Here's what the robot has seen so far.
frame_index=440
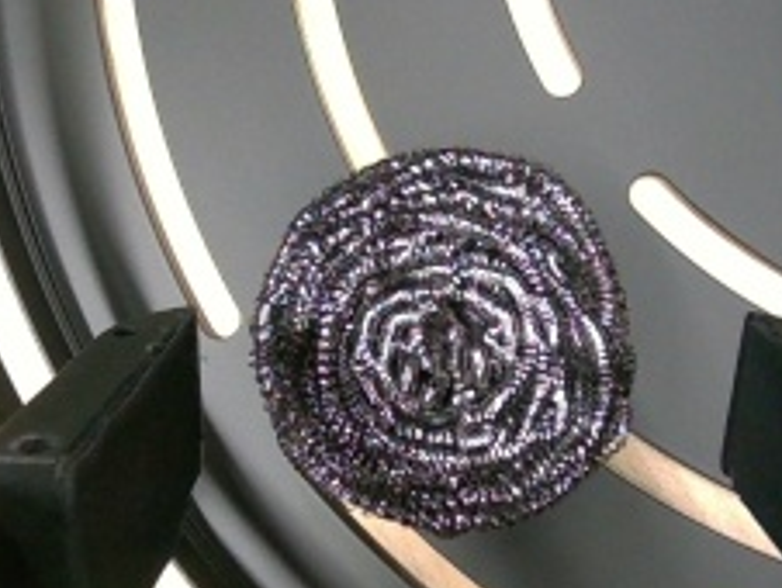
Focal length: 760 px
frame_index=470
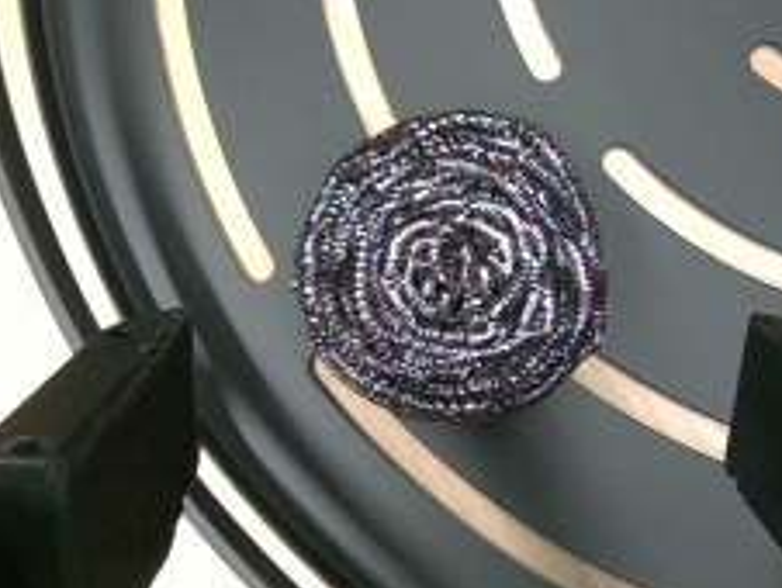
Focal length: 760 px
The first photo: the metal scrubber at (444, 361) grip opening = 5.5 cm.
